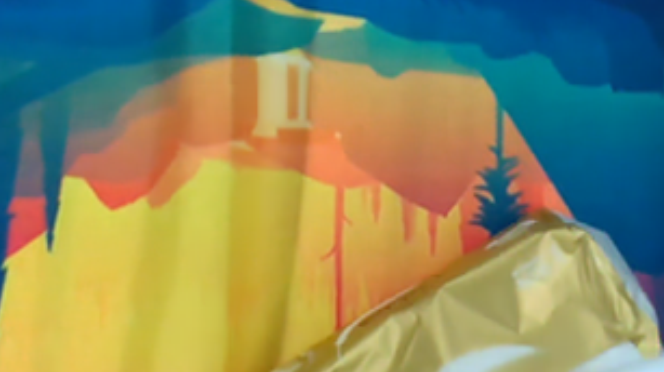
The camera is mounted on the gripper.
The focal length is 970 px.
Q1. Find the distance between pixel (35,115) and the camera.
A1. 35.8 cm

Q2. In this picture, how far from the camera is pixel (312,277)?
A2. 34.9 cm

Q3. Report the depth value at pixel (178,46).
A3. 35.3 cm

Q4. Pixel (472,7) is less than 63 cm from camera, true?
A4. yes

Q5. Does pixel (316,258) fall at a range of less than 60 cm from the camera?
A5. yes

Q6. Give me the range from the camera to pixel (297,232).
A6. 34.9 cm

Q7. How far is pixel (593,133) from me, looking through this camera?
A7. 34.6 cm

